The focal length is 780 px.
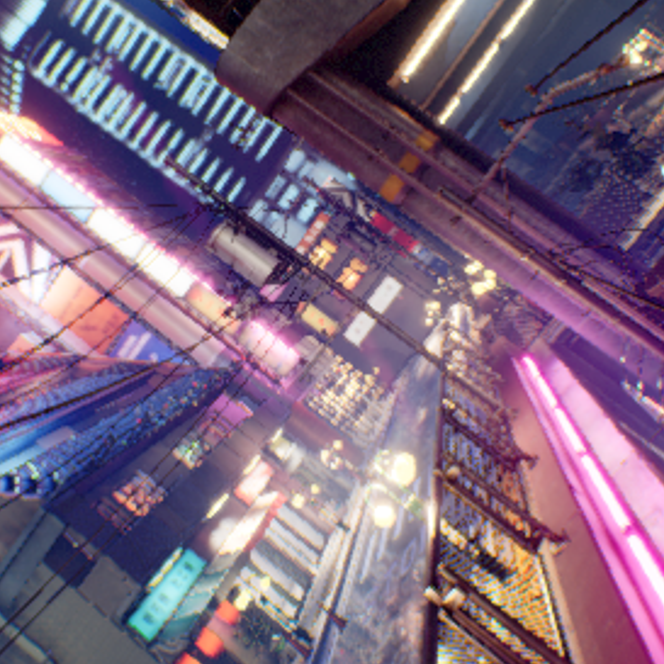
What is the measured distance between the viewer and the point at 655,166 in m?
18.8

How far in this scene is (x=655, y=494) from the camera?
830 centimetres

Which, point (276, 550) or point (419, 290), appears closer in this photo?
point (276, 550)

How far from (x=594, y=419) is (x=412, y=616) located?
5.73 metres

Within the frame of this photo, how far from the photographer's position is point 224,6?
14.2 m

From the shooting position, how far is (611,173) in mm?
18790

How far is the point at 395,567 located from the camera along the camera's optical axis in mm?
18808

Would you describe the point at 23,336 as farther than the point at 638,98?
Yes

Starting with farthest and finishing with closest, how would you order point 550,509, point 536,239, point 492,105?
point 492,105 > point 536,239 > point 550,509

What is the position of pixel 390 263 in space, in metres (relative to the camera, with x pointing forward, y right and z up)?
(62.91, 4.52, 5.71)

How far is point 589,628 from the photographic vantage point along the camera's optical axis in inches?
232

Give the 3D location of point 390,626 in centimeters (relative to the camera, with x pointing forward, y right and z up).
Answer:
(1585, 108, -569)

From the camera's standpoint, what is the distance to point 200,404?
1263 inches

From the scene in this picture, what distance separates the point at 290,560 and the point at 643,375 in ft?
51.6

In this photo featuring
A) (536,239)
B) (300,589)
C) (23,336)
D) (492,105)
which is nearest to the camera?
(536,239)

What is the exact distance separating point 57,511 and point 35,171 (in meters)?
28.5

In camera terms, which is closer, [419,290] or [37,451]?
[37,451]

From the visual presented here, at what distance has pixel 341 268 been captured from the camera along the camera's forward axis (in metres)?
63.8

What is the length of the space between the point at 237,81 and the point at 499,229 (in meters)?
7.59

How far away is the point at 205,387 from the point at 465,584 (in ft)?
87.5

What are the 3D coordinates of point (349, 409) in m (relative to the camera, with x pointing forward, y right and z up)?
(45.98, 0.84, -4.35)

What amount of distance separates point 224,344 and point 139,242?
7.37 metres

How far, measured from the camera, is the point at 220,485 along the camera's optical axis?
2528 centimetres
